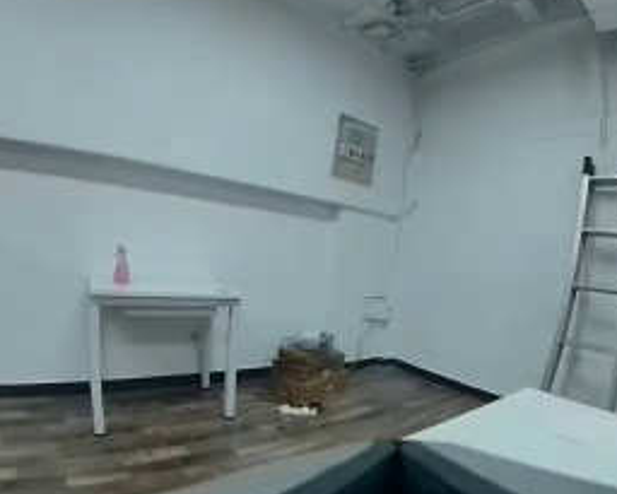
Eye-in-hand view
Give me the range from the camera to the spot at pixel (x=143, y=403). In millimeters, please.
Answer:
1958
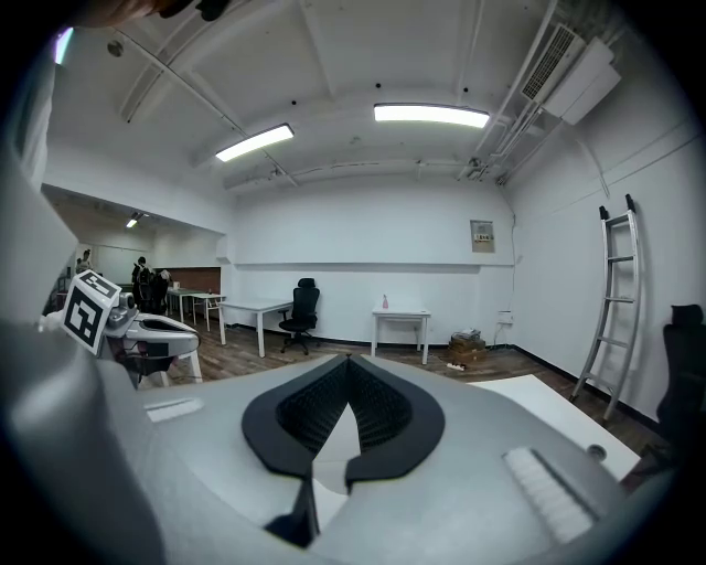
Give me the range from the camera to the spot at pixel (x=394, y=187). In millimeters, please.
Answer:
2343
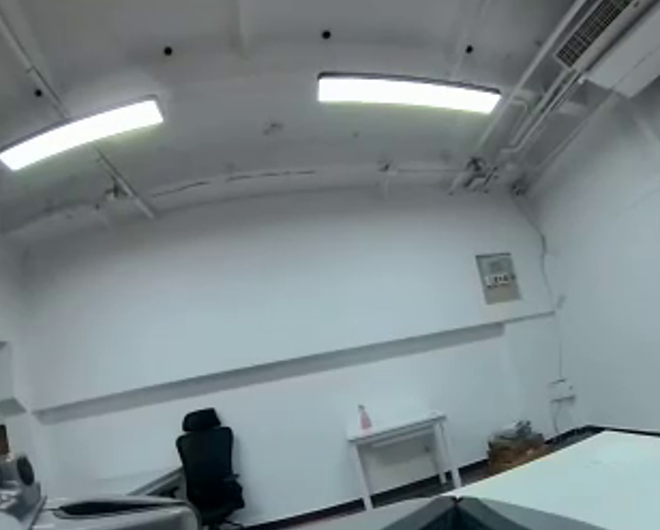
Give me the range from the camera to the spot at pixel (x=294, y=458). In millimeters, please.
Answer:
2392
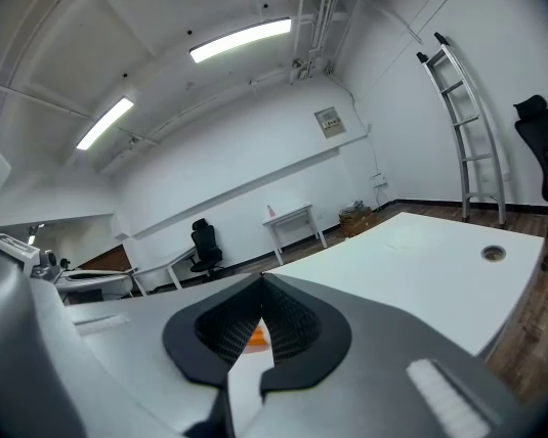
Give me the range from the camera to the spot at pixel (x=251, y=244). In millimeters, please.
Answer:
2642
